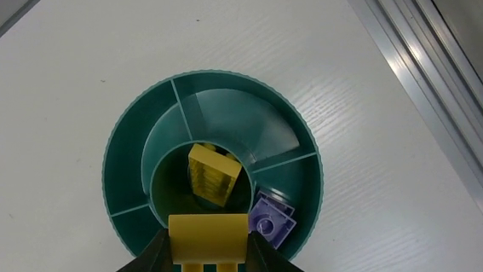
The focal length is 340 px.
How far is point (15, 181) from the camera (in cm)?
34.5
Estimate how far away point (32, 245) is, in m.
0.35
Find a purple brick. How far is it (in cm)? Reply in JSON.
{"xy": [267, 220], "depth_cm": 24.3}
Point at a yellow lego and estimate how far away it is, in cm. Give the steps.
Pixel: (215, 171)
Opposite edges: (189, 162), (233, 184)
Apparent size = sqrt((233 - 189)^2 + (184 - 162)^2) = 49 px
Actual size ≈ 3.0 cm
Distance = focal length * actual size / apparent size = 340 * 3.0 / 49 = 20.8 cm
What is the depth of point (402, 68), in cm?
28.4
